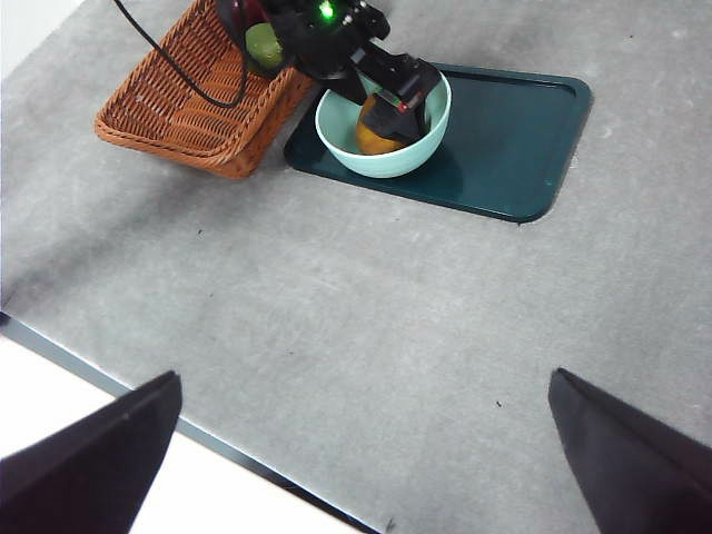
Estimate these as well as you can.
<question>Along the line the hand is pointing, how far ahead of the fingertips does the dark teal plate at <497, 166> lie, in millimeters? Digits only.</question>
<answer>340</answer>
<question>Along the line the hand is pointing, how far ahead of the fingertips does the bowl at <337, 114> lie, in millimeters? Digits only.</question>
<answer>380</answer>
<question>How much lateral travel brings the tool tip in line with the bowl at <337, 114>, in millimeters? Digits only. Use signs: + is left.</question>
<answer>25</answer>
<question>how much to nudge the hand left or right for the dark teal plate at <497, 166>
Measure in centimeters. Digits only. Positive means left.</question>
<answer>-11.7</answer>
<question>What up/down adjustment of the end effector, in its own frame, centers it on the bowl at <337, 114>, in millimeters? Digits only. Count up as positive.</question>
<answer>35</answer>
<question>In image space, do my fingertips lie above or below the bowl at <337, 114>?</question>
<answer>below</answer>
